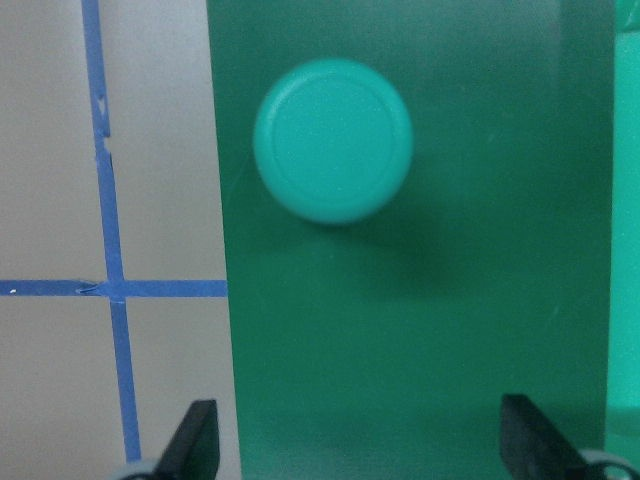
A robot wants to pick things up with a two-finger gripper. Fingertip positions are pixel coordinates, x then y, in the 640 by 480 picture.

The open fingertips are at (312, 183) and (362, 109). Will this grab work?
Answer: No

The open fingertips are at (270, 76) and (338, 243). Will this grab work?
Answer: Yes

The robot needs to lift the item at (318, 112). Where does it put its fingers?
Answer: [[278, 226], [399, 60]]

